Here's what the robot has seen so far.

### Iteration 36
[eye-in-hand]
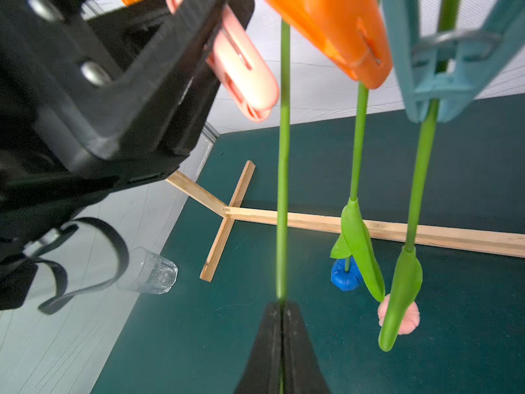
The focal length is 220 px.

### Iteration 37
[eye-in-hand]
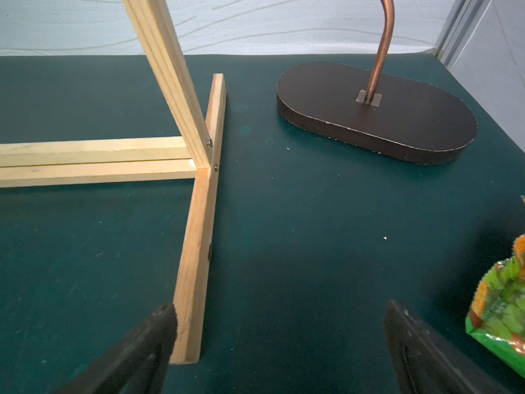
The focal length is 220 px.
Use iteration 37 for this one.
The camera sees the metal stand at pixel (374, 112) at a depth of 9.4 inches.
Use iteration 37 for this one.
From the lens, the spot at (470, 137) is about 8.4 inches away.
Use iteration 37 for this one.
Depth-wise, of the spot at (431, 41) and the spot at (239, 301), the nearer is the spot at (239, 301).
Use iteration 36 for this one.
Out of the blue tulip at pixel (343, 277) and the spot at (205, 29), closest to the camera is the spot at (205, 29).
